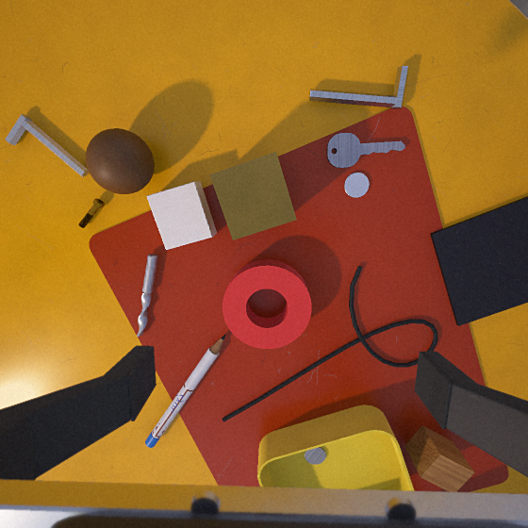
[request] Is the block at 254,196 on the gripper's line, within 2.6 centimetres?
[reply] Nope.
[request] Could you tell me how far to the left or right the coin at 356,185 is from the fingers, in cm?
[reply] For the coin at 356,185: 5.8 centimetres right.
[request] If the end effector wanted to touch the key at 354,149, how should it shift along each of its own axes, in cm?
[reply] Move 5.4 centimetres right, 9.6 centimetres up and 13.1 centimetres forward.
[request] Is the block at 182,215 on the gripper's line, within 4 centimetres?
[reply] Nope.
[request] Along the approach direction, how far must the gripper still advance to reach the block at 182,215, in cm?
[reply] The block at 182,215 is 11.7 centimetres ahead.
